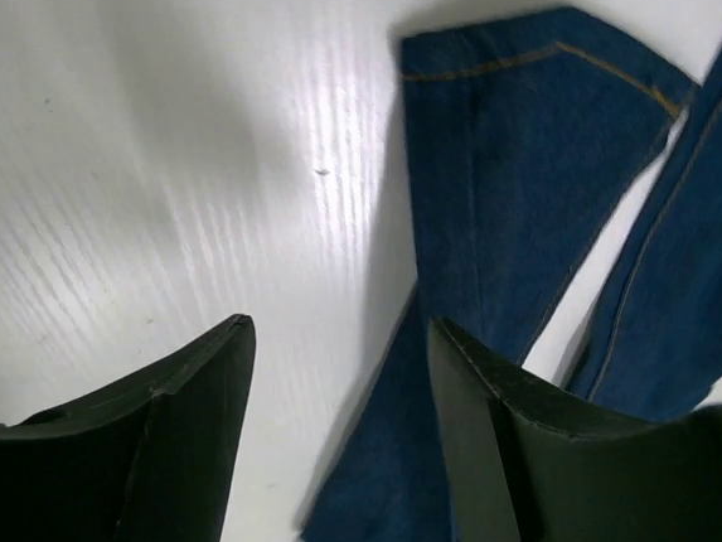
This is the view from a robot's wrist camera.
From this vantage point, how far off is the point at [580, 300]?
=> Looks like 27.8 centimetres.
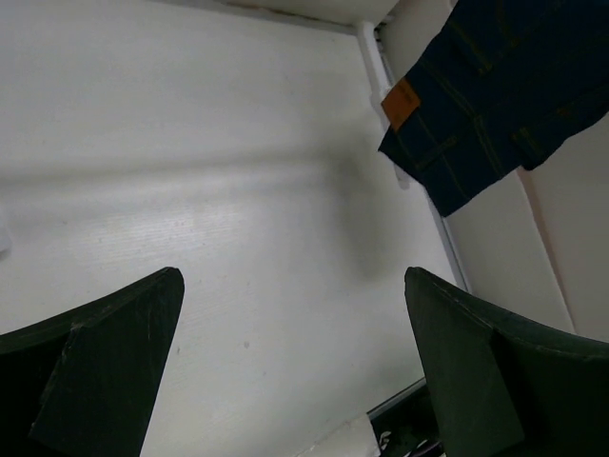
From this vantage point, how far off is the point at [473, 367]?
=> Looks like 9.0 centimetres.
